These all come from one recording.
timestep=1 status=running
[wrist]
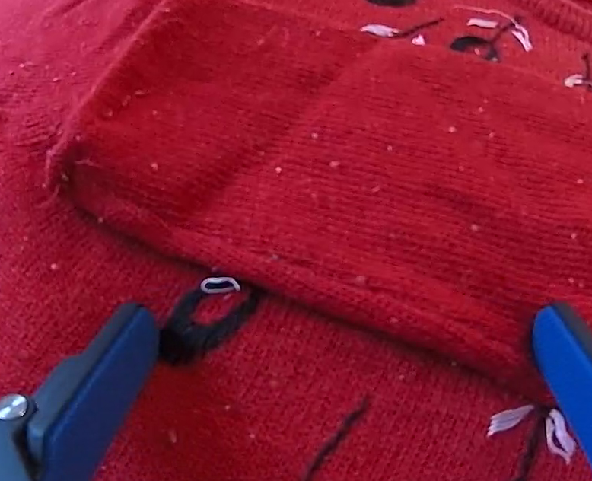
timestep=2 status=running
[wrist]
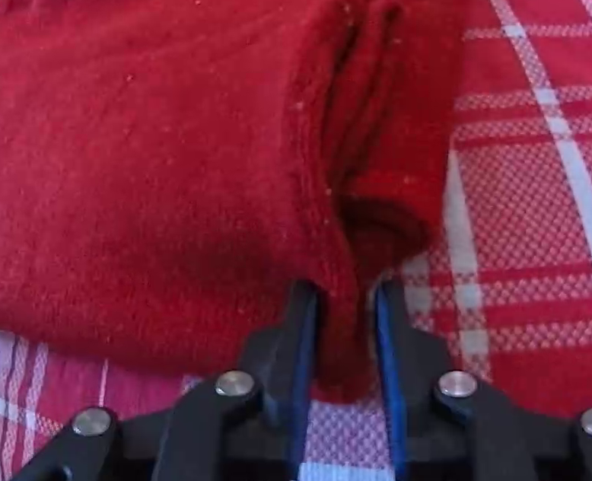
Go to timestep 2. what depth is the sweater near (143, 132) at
7 inches
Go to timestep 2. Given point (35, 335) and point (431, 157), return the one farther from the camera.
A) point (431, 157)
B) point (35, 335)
B
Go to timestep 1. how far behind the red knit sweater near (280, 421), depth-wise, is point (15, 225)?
1 inch
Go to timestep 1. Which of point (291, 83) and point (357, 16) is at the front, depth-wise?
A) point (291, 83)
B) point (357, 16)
A
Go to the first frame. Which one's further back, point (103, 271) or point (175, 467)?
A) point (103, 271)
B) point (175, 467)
A
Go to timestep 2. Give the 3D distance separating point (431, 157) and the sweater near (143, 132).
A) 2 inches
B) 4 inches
B
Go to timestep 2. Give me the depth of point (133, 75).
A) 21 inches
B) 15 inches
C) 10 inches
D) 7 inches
D
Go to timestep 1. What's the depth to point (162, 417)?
4 inches
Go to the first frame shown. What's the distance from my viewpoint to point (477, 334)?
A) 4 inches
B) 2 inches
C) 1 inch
A
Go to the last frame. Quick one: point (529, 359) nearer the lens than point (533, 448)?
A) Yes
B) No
B
